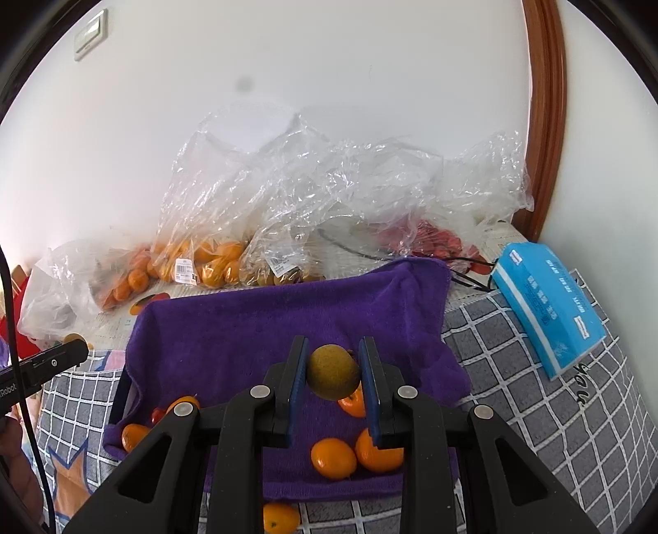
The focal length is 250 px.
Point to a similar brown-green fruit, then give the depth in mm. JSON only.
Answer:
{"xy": [334, 372], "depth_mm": 101}

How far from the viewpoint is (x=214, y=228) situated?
1.051ft

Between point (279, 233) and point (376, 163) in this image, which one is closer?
point (376, 163)

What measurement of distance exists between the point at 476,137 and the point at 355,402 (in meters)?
0.434

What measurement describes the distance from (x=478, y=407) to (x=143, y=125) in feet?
1.621

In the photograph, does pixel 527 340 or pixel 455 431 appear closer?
pixel 455 431

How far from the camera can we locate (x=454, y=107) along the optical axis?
300mm

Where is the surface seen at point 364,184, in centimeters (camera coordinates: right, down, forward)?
(3.0, -9.2, 23.3)

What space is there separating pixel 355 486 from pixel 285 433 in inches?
4.54

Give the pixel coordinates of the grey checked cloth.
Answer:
[576,419]

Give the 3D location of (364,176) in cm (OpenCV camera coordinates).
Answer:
(3.0, -9.9, 22.9)

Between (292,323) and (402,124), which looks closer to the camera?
(292,323)

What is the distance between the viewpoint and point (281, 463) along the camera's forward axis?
165 millimetres

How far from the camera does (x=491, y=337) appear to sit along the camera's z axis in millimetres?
225

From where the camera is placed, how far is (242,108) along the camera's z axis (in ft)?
0.931

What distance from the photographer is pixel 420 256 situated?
298 mm

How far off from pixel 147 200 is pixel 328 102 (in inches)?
13.59

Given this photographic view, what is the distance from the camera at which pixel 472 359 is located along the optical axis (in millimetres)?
218

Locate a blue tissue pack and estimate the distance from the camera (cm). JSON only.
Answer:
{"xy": [549, 304], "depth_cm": 18.0}

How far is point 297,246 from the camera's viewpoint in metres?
0.293
